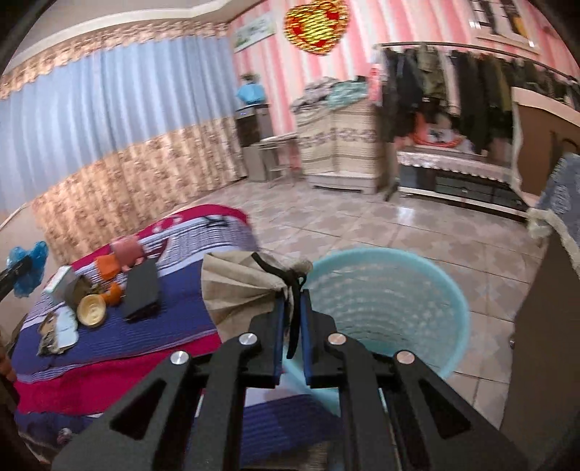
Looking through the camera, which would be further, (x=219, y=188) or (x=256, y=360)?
(x=219, y=188)

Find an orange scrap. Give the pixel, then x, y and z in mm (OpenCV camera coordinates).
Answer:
(107, 265), at (-415, 63, 377)

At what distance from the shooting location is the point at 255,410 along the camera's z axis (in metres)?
0.16

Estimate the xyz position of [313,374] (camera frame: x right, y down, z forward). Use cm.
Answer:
(0.7, 4.4, 6.2)

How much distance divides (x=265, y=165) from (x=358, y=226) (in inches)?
66.73

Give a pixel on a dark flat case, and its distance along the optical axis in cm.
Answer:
(141,290), 31.2 cm

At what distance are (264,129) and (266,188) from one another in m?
0.79

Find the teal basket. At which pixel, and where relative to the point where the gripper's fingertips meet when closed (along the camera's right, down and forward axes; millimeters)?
(449,287), offset (212, 30, 110)

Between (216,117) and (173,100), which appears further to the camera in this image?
(216,117)

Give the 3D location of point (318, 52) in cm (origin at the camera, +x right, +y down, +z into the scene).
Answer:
(30.2, -200.5, 178.5)

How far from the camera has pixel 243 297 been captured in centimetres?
11.9

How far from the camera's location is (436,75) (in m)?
0.95

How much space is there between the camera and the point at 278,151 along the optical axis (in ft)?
8.73

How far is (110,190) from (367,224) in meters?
2.51

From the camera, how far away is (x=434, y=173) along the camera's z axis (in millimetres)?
1463

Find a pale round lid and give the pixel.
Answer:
[91,311]

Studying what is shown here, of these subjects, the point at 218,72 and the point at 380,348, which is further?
the point at 218,72

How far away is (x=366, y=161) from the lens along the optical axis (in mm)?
1730

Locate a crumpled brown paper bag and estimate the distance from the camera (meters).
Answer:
(239, 290), 0.118 meters

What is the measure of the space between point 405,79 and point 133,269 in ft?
5.99

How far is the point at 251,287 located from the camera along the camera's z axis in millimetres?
114

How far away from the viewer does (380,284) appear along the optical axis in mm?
355
